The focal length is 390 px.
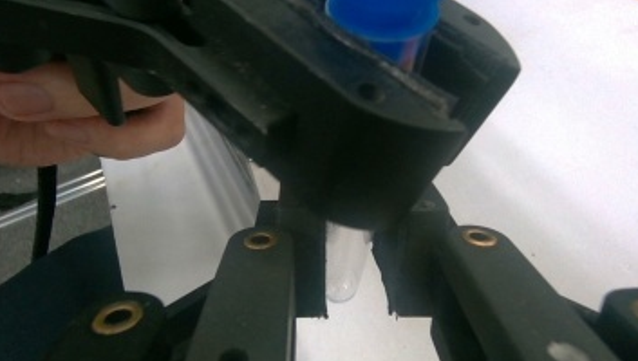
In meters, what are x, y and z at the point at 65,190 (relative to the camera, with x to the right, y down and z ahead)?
(-0.778, 0.031, 1.198)

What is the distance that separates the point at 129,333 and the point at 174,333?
1.1 cm

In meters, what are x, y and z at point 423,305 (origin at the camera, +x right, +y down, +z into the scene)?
(0.025, 0.031, 0.095)

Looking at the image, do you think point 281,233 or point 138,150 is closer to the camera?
point 281,233

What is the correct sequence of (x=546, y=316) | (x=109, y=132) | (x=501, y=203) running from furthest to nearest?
(x=501, y=203), (x=109, y=132), (x=546, y=316)

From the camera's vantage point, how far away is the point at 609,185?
0.24m

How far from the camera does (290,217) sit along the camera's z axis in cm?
8.9

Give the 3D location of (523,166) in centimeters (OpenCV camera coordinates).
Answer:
(13.3, -0.9, 25.6)

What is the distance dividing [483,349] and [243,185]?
0.729 feet

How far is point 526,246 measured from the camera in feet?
0.72

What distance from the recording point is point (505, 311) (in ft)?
0.21

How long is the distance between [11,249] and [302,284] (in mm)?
1330

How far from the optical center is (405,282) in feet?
0.30

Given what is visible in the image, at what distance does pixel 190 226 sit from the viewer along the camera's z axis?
0.25 metres

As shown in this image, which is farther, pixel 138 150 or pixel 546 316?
pixel 138 150

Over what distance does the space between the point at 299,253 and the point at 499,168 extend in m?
0.21

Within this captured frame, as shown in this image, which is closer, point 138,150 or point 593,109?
point 138,150

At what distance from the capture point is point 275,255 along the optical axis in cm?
7.9

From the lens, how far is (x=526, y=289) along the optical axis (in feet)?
0.22

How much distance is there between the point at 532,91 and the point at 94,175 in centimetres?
126.7

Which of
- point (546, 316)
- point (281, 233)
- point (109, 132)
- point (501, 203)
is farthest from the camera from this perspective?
point (501, 203)

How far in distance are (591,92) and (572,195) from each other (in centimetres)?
10.7

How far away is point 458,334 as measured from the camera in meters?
0.08
